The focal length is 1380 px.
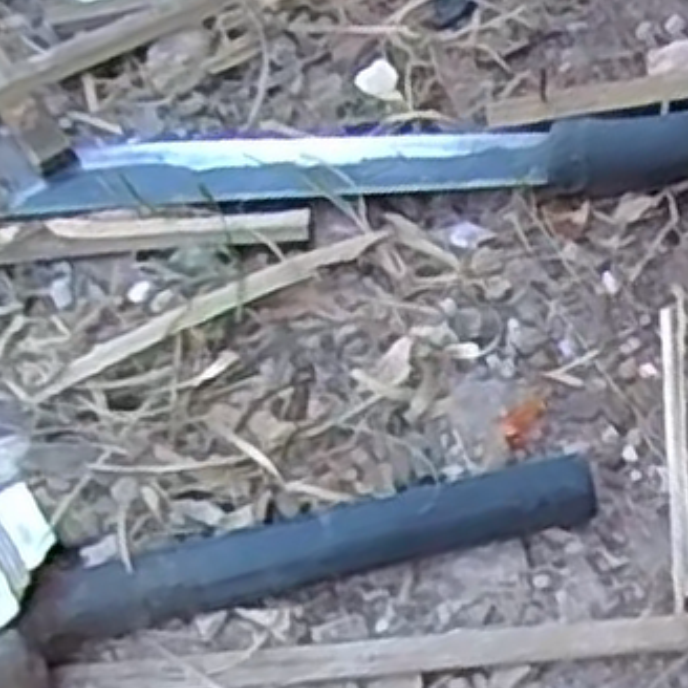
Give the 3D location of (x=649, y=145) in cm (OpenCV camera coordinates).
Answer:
(13.2, -8.6, 58.9)

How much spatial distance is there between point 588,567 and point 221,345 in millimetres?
176

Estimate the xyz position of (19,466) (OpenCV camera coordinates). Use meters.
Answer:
(-0.125, 0.047, 0.554)

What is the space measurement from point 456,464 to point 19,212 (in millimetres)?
250

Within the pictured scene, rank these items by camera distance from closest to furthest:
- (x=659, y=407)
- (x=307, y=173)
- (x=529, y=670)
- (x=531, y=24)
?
(x=529, y=670)
(x=659, y=407)
(x=307, y=173)
(x=531, y=24)

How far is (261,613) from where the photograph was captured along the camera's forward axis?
1.701 ft

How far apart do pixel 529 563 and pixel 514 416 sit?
0.206 feet

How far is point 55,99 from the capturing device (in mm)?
683

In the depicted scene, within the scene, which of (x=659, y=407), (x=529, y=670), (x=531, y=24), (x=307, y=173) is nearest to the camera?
(x=529, y=670)

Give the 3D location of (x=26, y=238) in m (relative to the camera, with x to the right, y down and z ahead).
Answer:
(-0.141, -0.048, 0.624)

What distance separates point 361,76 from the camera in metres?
0.68

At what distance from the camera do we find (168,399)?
57.1 cm

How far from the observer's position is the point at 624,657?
50.0cm

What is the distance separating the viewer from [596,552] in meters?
0.53

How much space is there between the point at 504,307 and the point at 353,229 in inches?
3.11

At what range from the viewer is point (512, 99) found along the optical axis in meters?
0.66

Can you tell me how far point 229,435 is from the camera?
54.8cm

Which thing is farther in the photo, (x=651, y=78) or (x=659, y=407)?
(x=651, y=78)

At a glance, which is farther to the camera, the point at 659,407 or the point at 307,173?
the point at 307,173

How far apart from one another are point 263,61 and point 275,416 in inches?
8.28

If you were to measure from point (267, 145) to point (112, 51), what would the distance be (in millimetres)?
105

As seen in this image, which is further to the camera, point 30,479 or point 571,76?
point 571,76

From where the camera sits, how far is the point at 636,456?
55.2 centimetres
